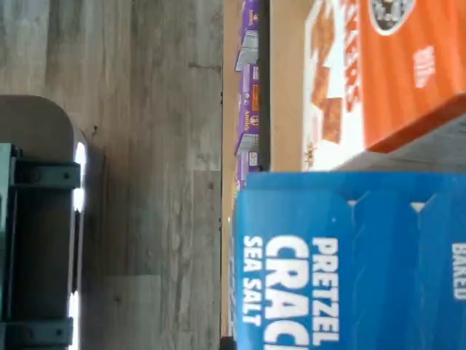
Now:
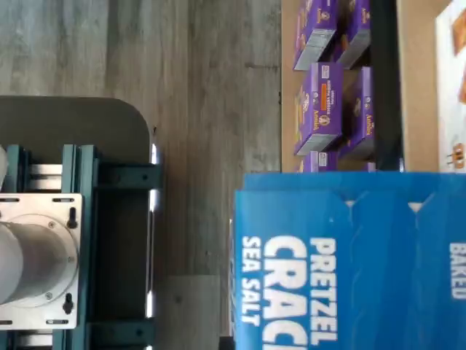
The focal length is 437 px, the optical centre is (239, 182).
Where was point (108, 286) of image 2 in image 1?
[28, 287]
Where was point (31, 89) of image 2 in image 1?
out of view
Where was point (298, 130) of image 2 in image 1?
[236, 130]
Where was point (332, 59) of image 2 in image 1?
hidden
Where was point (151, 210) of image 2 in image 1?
[78, 210]
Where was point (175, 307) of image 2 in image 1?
[114, 307]
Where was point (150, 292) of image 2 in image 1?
[76, 292]
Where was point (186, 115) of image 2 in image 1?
[128, 114]
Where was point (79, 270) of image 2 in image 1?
out of view
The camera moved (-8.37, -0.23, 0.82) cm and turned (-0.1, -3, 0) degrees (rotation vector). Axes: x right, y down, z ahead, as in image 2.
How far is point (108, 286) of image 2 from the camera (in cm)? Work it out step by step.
Match in image 1: (28, 287)
Lens distortion: small
Corrected for the turn = (28, 287) rotated by (0.1, 3, 0) degrees = (56, 284)
Shift in x = 56 − 108 = -52 px
Pixels from centre = 56 − 239 = -183 px
Depth = (focal length × move right − pixels from centre × move ahead) / shift = (437 × (-8.37) − (-183) × 0.82) / (-52) = (-3657.69 − (-150.06)) / (-52) = -3507.63 / (-52) = 67.5 cm
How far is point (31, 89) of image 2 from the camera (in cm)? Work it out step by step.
Match in image 1: out of view, so can't triangulate
Depth ≈ 106.4 cm
